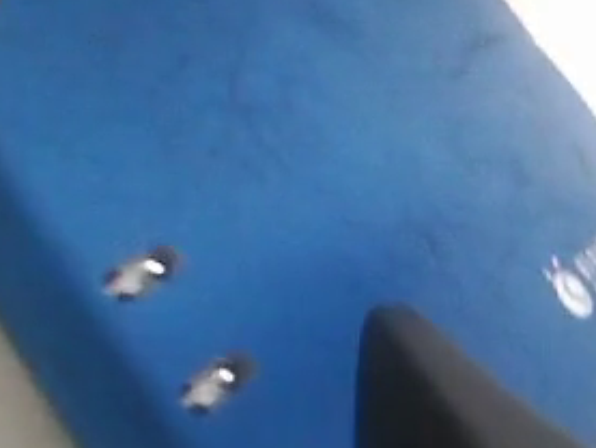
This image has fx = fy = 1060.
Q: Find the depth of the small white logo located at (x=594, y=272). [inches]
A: 7.8 inches
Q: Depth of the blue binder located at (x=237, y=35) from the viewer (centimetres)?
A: 17.5 centimetres
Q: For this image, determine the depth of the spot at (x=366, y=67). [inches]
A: 7.5 inches
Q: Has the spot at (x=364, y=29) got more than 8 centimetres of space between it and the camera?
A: yes
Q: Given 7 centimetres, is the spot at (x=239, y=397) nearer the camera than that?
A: no
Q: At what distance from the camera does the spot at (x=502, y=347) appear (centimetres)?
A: 17.8 centimetres
